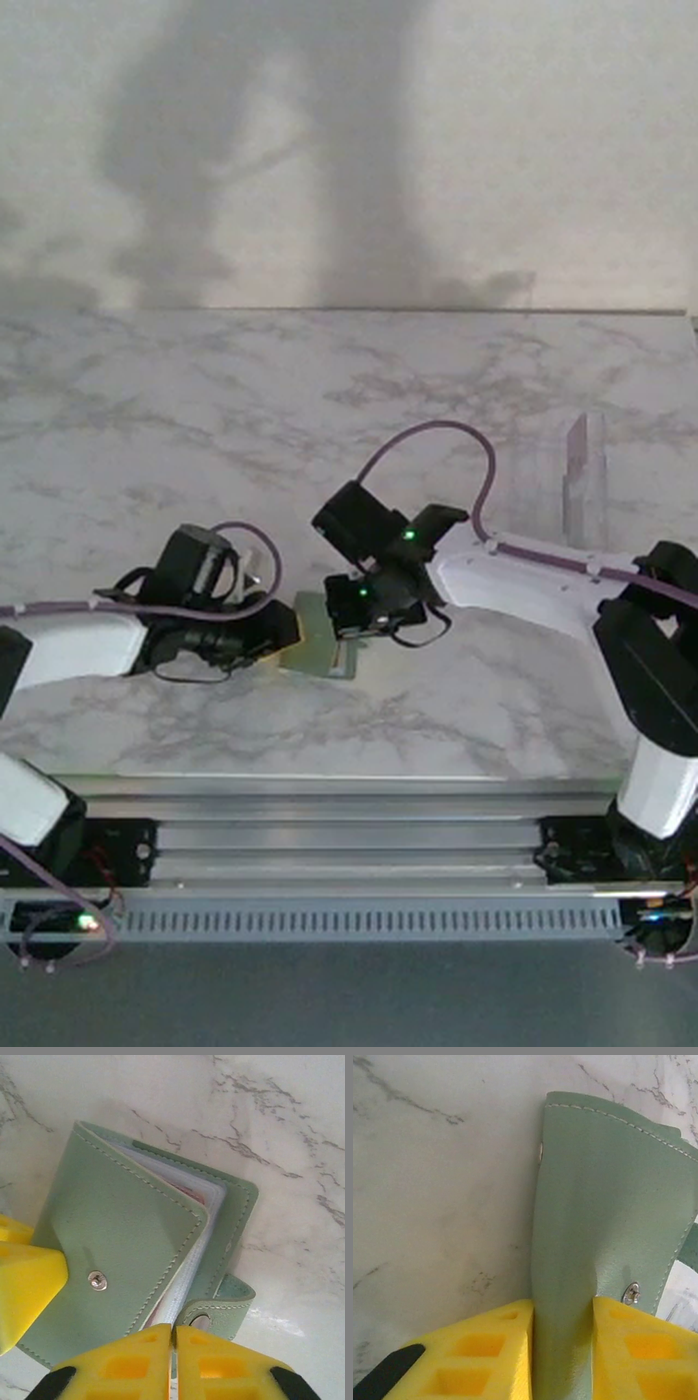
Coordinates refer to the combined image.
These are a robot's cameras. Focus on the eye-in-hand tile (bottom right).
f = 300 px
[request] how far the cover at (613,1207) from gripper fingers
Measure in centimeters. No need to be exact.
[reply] 4 centimeters.
